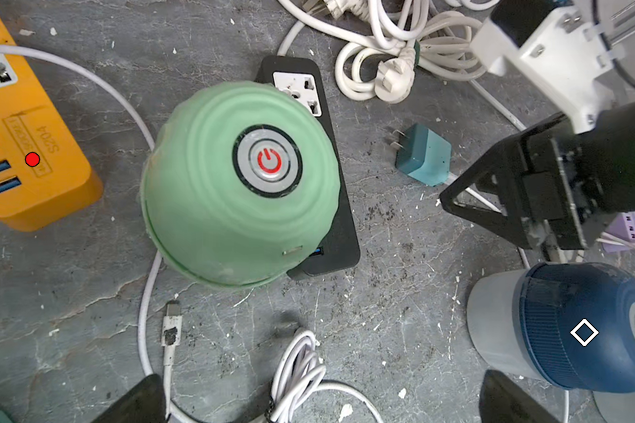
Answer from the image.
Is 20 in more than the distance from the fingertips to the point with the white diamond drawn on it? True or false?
true
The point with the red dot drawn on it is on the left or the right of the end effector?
left
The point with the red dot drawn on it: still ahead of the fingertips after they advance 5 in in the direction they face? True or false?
false
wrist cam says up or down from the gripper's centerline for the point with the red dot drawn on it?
up
